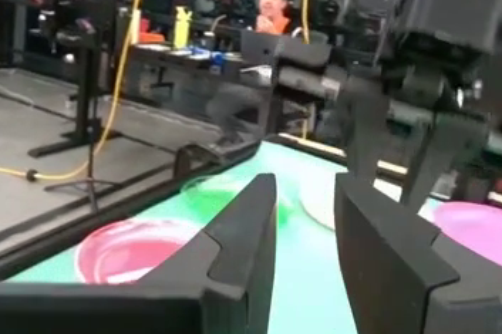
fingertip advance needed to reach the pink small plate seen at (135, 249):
28.9 cm
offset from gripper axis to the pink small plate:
Left 13.6 cm / down 23.3 cm
